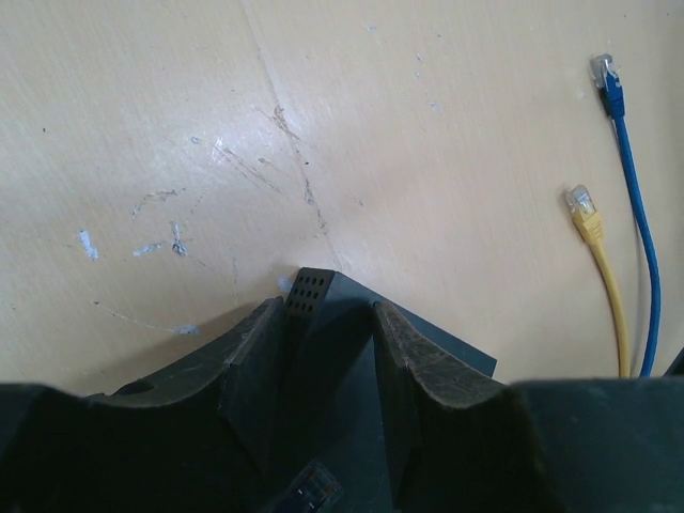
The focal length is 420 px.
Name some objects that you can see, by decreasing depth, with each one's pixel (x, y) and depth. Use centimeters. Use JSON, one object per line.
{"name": "yellow ethernet cable", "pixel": [588, 221], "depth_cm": 27.5}
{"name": "blue ethernet cable", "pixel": [605, 76], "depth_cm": 27.4}

